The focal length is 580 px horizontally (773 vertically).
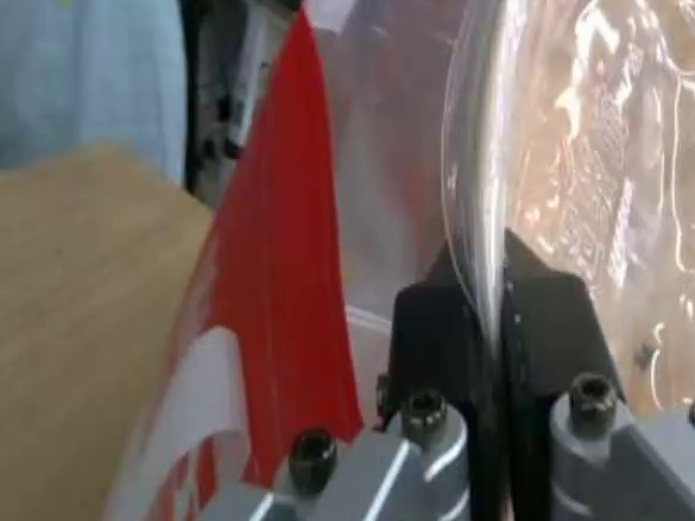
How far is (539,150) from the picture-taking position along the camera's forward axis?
0.572 ft

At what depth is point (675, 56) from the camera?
7.21 inches

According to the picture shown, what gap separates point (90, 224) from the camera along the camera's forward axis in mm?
497

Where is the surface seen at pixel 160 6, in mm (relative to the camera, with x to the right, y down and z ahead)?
(-236, -245, 773)

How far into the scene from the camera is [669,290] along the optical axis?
0.18 m

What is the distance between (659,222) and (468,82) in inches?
3.77

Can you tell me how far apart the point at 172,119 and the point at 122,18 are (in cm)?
13.9

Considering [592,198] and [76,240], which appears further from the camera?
[76,240]

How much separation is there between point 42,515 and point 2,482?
27 millimetres

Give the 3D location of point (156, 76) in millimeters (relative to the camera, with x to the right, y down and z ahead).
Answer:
(-247, -182, 797)

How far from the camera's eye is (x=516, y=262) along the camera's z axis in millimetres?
129

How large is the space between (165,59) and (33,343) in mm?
470

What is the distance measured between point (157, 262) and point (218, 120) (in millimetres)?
1100

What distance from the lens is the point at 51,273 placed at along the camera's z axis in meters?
0.45

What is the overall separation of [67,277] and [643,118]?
406mm

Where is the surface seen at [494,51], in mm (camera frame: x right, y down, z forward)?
(34, -36, 128)

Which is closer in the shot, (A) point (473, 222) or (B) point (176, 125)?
(A) point (473, 222)

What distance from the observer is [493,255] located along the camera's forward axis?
12.3cm

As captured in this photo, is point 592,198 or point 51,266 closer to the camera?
point 592,198

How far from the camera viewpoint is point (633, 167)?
0.18 meters

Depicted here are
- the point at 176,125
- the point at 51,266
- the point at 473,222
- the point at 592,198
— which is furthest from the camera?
the point at 176,125

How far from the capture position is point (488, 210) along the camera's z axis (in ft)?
0.41

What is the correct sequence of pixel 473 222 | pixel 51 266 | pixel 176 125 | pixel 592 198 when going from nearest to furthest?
pixel 473 222 < pixel 592 198 < pixel 51 266 < pixel 176 125
